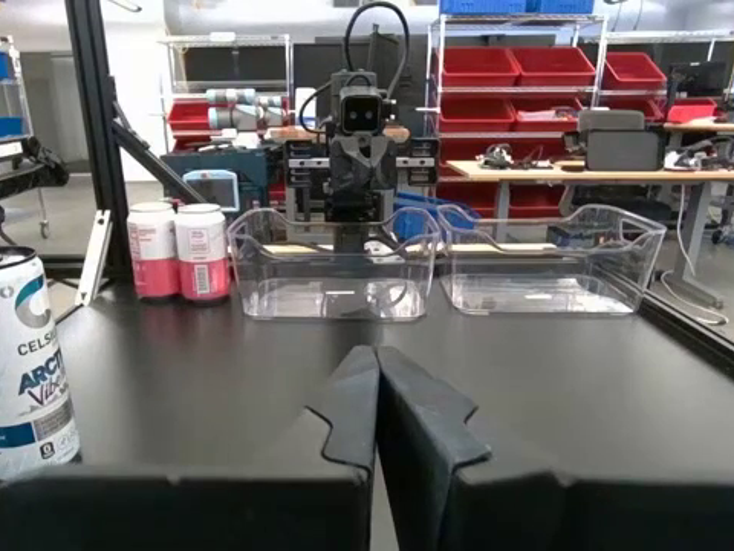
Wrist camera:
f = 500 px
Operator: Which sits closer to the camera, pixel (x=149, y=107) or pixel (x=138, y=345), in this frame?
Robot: Pixel (x=138, y=345)
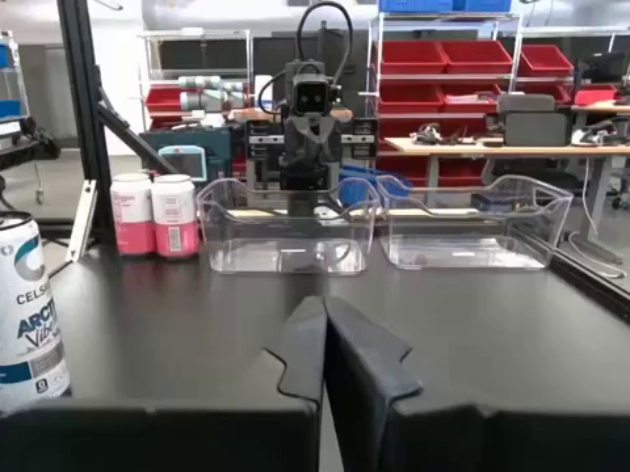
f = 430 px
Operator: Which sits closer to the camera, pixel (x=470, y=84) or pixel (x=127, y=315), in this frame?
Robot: Pixel (x=127, y=315)
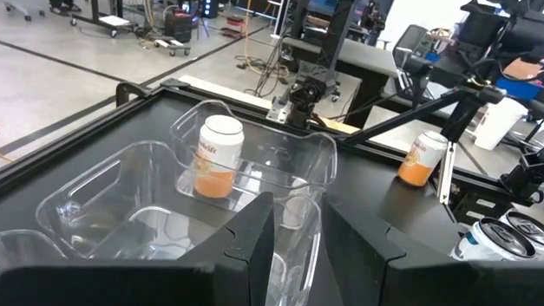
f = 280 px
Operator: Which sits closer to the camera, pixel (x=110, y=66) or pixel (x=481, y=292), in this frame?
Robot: Pixel (x=481, y=292)
